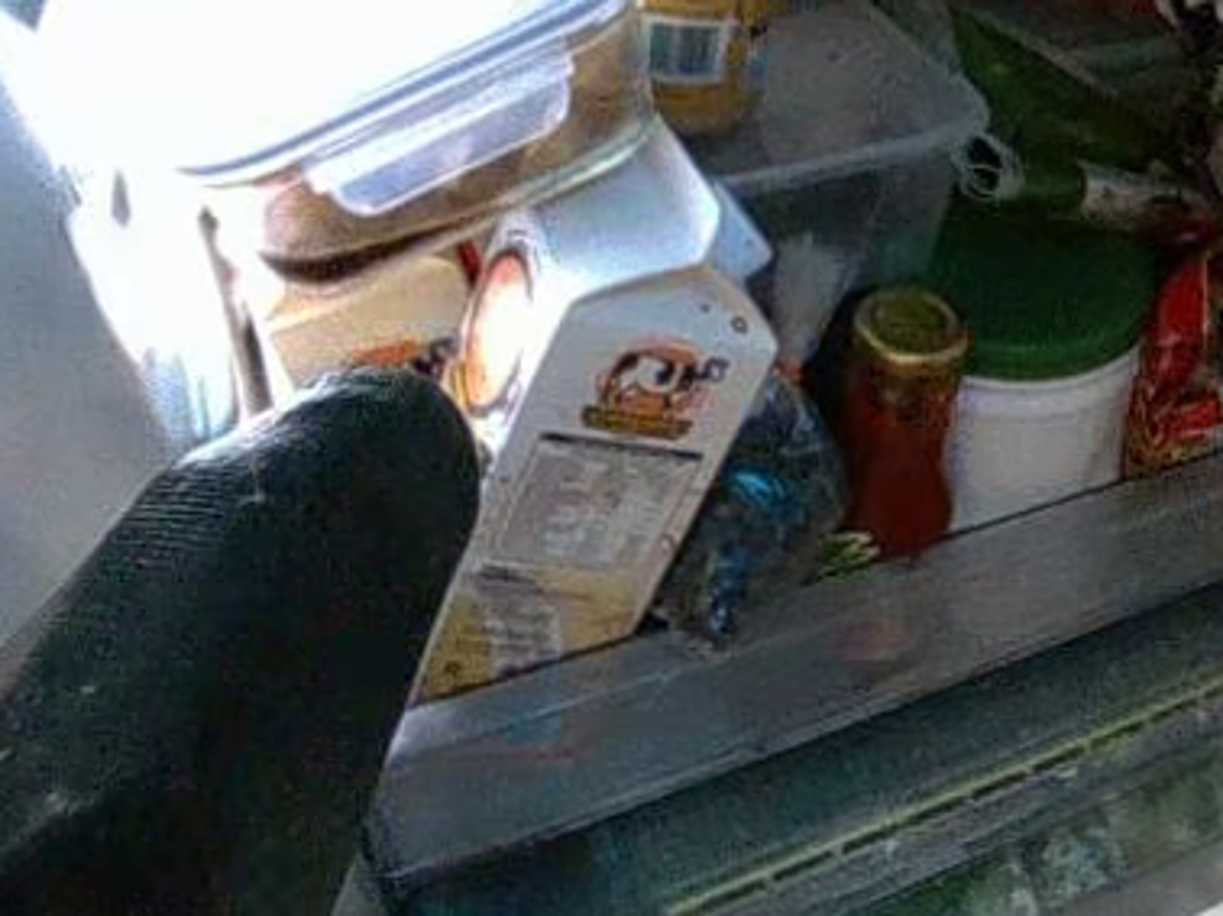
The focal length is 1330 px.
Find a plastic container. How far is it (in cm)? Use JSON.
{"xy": [1049, 296], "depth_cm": 45.8}
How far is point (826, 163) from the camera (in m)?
0.420
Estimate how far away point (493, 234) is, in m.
0.398
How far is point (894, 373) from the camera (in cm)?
41.9
